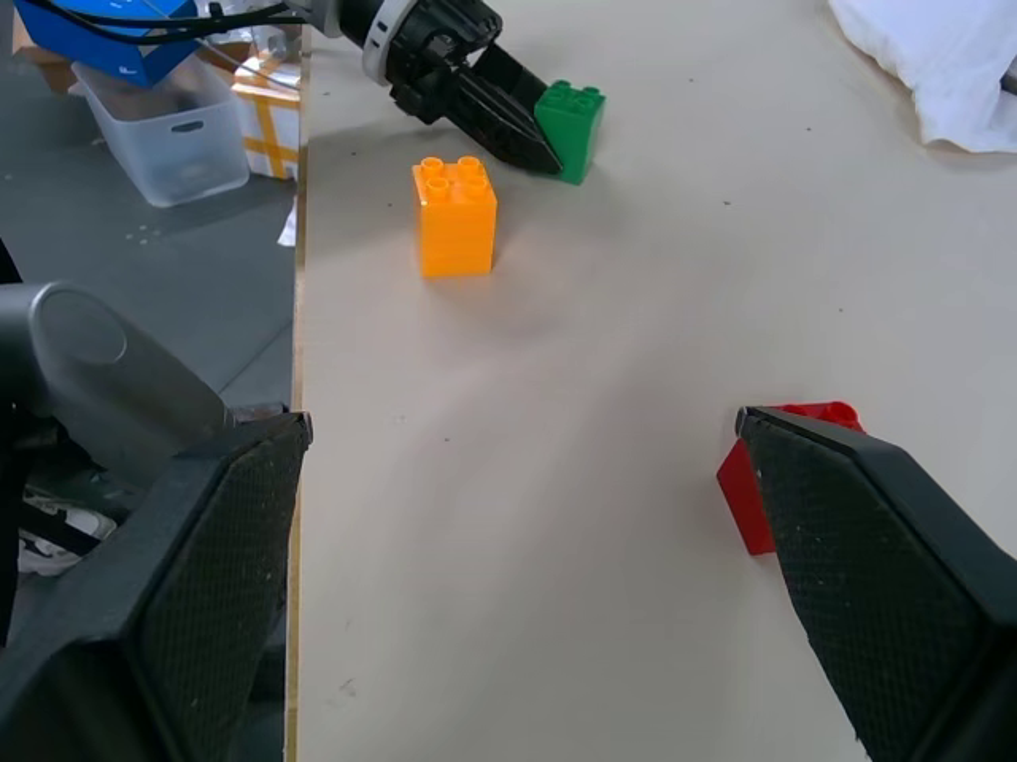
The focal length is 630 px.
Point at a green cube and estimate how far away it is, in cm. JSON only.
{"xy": [569, 111], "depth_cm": 31.0}
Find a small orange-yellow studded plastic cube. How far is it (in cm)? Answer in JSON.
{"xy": [456, 194], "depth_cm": 25.7}
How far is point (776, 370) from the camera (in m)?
0.252
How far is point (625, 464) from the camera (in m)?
0.216
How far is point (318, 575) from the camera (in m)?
0.181
